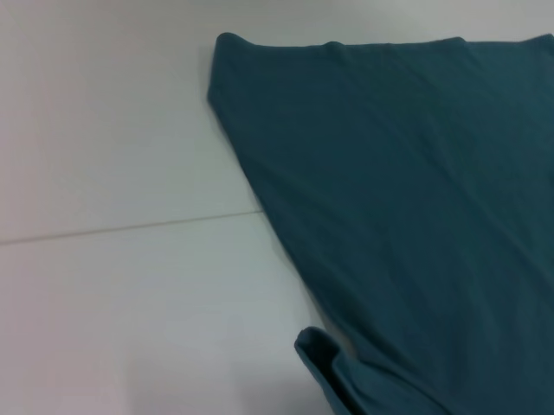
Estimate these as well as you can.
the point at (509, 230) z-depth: 400 mm
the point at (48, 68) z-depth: 505 mm
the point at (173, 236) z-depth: 354 mm
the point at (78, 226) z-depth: 351 mm
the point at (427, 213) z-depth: 403 mm
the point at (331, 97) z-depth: 528 mm
